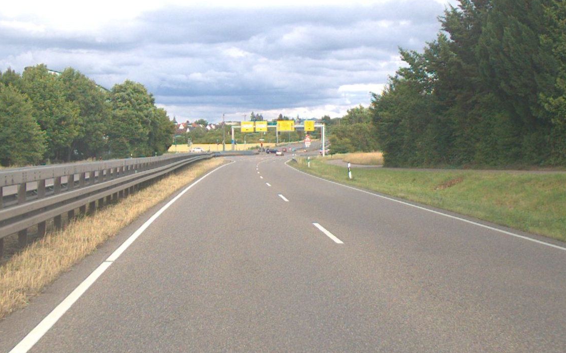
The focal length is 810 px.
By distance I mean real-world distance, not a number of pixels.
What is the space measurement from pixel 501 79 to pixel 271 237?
26867 mm

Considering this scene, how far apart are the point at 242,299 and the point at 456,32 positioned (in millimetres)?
43365

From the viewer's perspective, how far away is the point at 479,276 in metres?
10.3

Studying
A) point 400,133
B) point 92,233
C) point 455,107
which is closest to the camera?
point 92,233

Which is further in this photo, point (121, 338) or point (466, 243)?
point (466, 243)

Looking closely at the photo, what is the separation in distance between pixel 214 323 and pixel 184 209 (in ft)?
46.6

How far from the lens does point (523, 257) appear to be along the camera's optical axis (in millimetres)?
12265

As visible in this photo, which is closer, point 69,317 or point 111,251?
point 69,317

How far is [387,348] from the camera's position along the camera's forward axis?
639cm

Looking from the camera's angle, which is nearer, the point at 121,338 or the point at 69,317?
the point at 121,338

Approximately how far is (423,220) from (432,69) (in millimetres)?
41407

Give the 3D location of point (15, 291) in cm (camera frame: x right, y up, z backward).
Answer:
(-275, -113, -829)

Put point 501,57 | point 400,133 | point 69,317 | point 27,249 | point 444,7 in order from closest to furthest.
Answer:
point 69,317 < point 27,249 < point 501,57 < point 444,7 < point 400,133

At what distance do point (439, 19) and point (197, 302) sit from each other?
46445 mm

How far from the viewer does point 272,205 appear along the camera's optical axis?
23827 mm

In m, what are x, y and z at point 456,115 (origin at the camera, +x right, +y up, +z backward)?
(10.76, 3.62, -51.07)

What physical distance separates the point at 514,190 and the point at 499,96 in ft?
44.3

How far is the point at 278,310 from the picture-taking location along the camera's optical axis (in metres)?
8.00

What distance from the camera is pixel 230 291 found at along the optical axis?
353 inches

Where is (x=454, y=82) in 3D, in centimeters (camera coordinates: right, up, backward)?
(1095, 573, -5241)

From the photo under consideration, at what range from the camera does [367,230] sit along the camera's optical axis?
16136mm

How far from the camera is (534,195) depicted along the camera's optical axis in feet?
88.2

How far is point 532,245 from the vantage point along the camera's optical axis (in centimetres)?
1380
